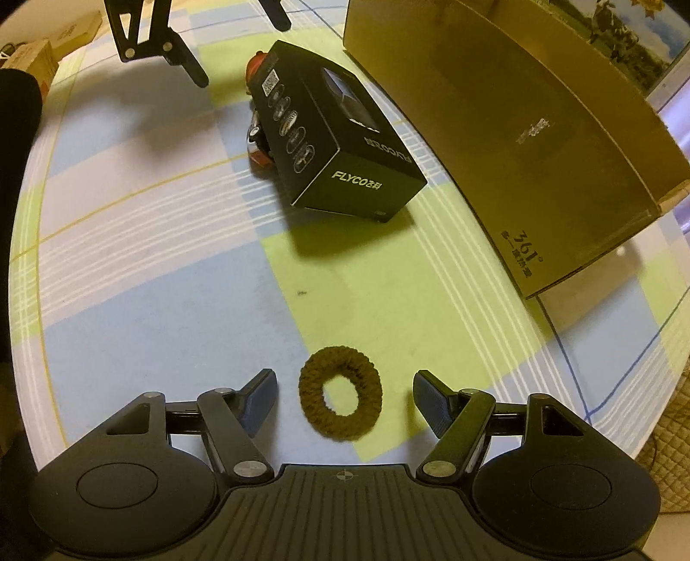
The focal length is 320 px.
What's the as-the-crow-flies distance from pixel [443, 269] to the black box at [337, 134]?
116 millimeters
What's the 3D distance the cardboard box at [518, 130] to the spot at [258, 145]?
163 millimeters
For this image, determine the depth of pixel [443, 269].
209 millimeters
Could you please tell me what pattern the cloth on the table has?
A plaid check with stripes
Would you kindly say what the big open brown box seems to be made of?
It seems to be made of cardboard.
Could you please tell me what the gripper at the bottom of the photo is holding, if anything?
Nothing; its fingers are open
